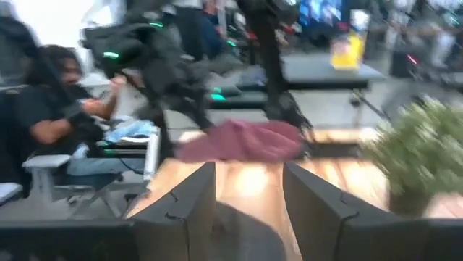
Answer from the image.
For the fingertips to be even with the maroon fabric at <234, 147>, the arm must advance 26.3 cm.
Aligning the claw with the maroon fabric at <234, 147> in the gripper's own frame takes 0.4 cm to the left and 10.7 cm down.
